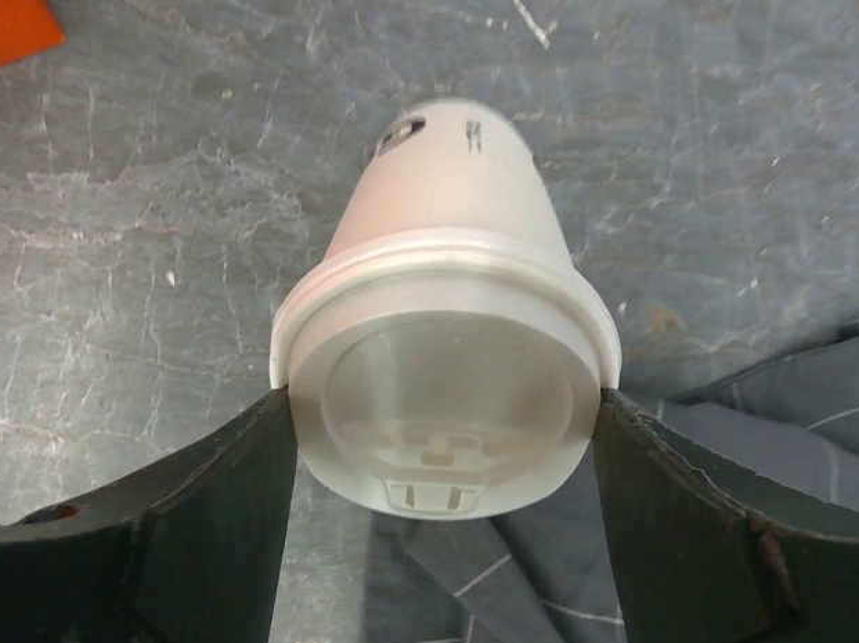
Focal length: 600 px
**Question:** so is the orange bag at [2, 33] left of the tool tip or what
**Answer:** Yes.

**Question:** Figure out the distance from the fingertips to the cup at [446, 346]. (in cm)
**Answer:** 2.4 centimeters.

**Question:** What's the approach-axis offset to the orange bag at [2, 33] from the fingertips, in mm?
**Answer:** 123 millimeters.

